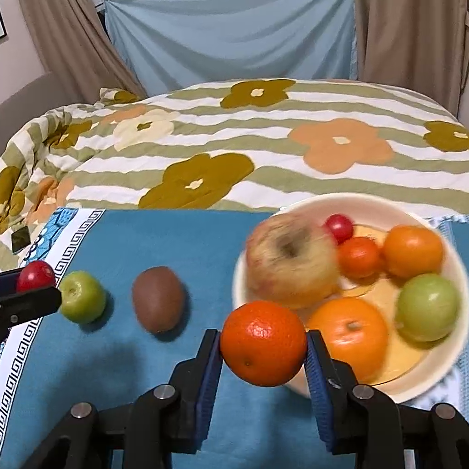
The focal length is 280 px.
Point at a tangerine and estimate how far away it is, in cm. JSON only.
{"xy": [264, 336], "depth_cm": 10.3}
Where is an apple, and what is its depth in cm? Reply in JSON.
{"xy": [83, 295], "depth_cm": 23.1}
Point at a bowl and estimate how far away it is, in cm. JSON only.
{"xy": [375, 212], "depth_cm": 26.4}
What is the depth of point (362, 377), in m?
0.169
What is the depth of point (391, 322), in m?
0.217
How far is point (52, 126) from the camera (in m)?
0.860
